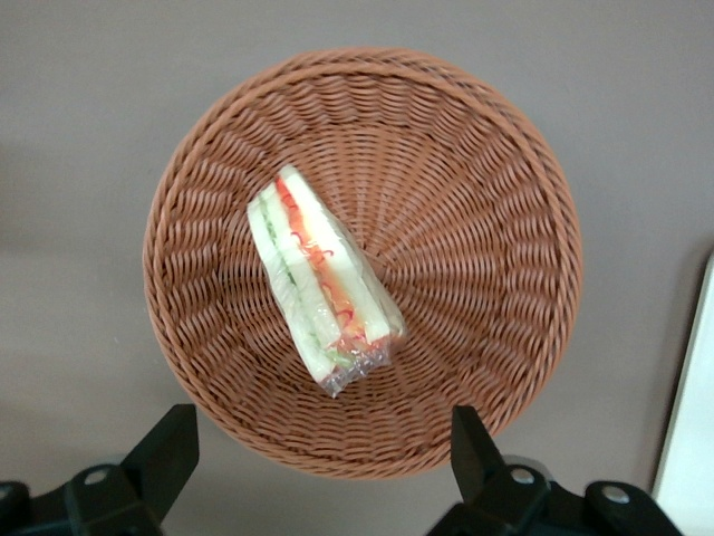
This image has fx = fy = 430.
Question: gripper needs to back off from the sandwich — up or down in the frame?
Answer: down

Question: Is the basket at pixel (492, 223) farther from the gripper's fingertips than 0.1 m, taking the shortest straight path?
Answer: Yes

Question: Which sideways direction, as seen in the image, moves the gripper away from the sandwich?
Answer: right

